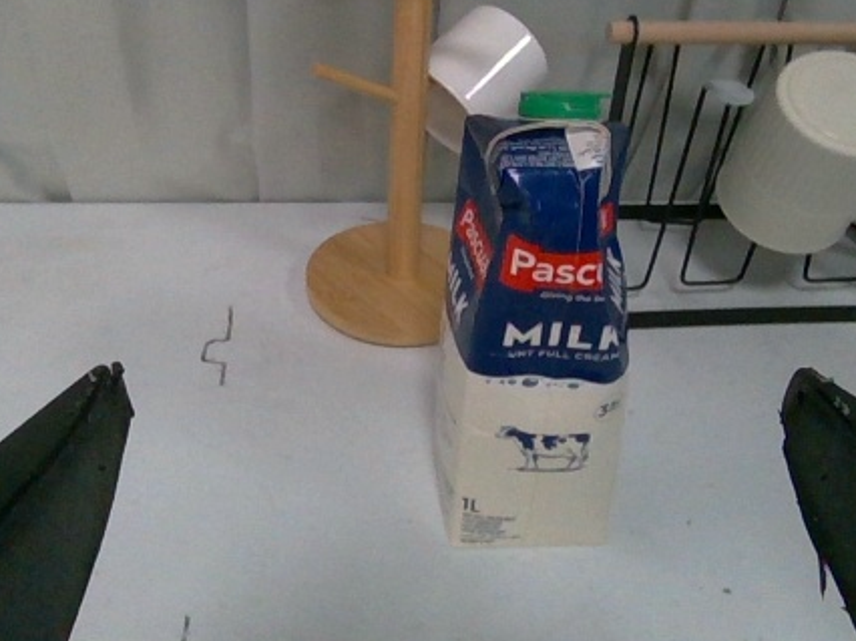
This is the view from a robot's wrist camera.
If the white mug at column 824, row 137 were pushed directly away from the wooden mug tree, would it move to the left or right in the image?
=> right
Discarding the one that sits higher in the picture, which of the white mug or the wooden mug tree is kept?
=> the wooden mug tree
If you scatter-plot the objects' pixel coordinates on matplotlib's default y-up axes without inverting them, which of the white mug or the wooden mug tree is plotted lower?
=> the white mug
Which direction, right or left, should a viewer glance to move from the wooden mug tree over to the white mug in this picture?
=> right
